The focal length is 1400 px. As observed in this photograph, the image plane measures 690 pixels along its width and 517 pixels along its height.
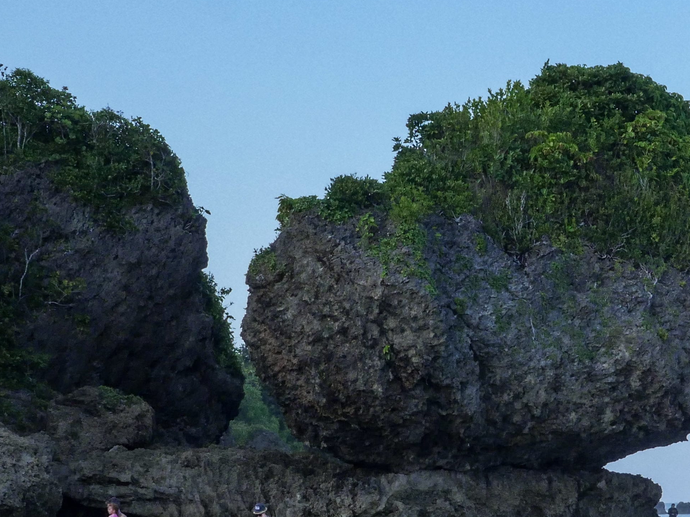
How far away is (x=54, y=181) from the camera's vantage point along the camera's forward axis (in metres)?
47.3

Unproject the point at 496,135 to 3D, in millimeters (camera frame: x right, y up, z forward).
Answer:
(4702, 3806, 43540)

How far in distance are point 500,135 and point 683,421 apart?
10.5 m

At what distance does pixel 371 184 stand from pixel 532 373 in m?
7.15

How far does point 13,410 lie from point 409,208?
12.9 meters

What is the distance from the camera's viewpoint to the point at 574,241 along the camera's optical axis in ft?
138

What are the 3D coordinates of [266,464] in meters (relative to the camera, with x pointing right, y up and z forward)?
(-2.27, -6.02, 40.88)

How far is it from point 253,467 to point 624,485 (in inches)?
466

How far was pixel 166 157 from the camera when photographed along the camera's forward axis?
49758 millimetres

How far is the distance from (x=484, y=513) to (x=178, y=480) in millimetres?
8896

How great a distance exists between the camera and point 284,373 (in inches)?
1574

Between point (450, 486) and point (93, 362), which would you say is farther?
point (93, 362)

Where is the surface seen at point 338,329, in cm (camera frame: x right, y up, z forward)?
(-16, -196, 3901)

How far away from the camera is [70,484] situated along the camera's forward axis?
39.5m

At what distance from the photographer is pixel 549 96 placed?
151 ft

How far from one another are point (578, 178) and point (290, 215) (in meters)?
8.99

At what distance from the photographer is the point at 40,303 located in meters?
46.0

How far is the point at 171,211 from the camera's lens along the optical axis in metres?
49.4

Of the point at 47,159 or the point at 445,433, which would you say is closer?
the point at 445,433

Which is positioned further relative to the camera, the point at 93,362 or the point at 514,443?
the point at 93,362

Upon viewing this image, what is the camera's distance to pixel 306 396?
129 feet
